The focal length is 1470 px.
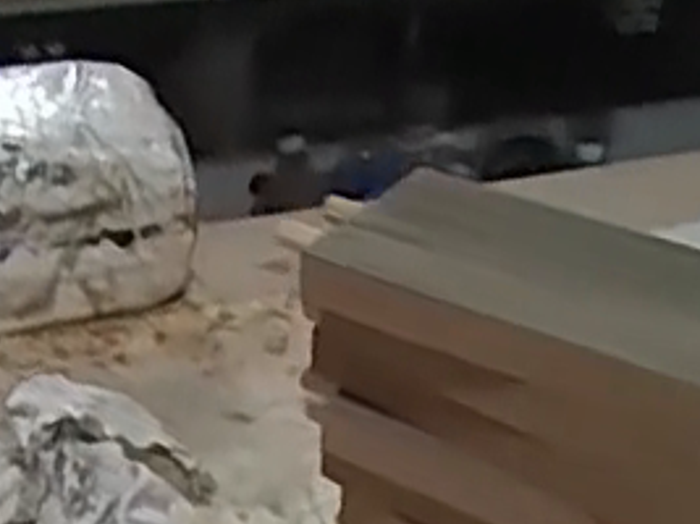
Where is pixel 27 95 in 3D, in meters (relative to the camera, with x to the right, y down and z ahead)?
(-0.177, -0.091, 0.812)

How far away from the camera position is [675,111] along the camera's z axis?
2.04 meters

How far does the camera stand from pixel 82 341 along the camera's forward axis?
802 mm

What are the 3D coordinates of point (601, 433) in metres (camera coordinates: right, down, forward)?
(0.062, 0.042, 0.363)

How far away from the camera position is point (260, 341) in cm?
79.4

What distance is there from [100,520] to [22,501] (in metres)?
0.03

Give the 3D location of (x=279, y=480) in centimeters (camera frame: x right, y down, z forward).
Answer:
(-3.3, 10.1, 67.5)

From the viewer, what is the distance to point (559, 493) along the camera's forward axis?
0.38 meters

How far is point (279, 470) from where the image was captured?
0.68 m

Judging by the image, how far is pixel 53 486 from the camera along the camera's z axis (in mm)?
551

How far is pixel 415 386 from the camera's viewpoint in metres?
0.40

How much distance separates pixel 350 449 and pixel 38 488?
173 millimetres

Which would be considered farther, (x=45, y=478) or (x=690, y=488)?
(x=45, y=478)

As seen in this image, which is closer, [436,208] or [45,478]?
[436,208]

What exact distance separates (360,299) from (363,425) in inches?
1.78

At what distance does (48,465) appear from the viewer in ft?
1.81

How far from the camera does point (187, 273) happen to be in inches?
33.14

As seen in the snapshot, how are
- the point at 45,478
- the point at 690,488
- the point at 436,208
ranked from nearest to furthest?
the point at 690,488 → the point at 436,208 → the point at 45,478

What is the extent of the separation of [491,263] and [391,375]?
4.2cm

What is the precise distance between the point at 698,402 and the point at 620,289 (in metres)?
0.06

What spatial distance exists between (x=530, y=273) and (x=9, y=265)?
44.3 cm

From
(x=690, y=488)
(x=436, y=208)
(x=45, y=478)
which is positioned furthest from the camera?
(x=45, y=478)
